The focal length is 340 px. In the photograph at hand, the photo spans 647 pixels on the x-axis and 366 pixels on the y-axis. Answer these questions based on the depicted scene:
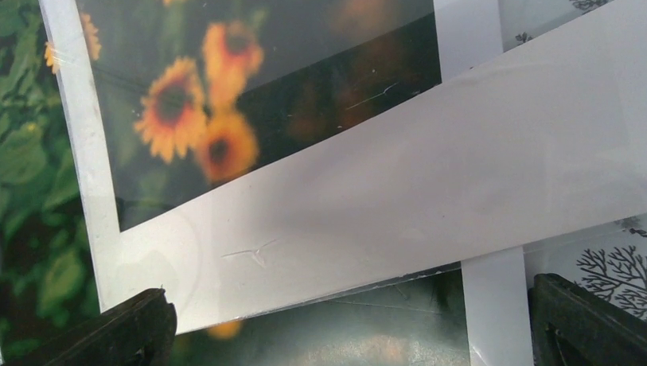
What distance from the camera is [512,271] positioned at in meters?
0.10

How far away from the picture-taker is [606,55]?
0.275ft

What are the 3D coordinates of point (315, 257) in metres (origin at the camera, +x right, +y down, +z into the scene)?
(-0.003, 0.027, 0.123)

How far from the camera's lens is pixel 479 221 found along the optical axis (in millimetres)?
98

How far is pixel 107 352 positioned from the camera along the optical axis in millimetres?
67

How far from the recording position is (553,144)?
89 mm

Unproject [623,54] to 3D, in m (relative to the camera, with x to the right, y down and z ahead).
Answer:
(0.074, -0.032, 0.082)

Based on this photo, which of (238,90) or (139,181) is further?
(139,181)

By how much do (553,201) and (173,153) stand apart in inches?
5.72

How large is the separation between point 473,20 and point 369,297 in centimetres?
9.2

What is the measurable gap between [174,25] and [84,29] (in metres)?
0.07

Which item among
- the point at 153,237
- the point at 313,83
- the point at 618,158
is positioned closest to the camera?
the point at 618,158

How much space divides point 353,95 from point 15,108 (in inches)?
8.55

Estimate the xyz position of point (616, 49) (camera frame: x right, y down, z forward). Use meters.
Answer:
(0.073, -0.033, 0.083)

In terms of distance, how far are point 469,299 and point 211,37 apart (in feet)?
0.45

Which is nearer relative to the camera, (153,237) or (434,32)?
(434,32)

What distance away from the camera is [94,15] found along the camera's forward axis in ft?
0.57

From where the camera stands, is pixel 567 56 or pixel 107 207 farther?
pixel 107 207

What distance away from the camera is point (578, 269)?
0.293 feet

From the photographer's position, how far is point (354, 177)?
0.12 m

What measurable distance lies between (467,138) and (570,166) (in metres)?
0.03

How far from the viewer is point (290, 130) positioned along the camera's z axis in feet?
0.41

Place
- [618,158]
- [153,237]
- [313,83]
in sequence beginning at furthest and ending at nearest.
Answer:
[153,237] → [313,83] → [618,158]
